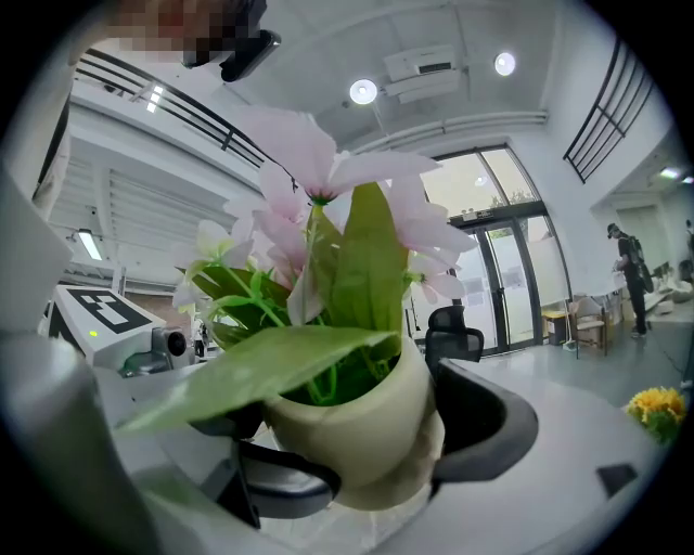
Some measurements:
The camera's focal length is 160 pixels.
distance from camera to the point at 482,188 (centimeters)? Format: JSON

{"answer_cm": 254.8}

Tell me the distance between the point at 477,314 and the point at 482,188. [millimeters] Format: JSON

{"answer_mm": 2580}

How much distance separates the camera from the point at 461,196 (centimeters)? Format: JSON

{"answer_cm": 273.8}

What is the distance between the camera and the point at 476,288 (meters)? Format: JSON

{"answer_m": 2.465}

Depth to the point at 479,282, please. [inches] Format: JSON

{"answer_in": 96.4}

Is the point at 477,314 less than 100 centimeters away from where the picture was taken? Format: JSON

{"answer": false}

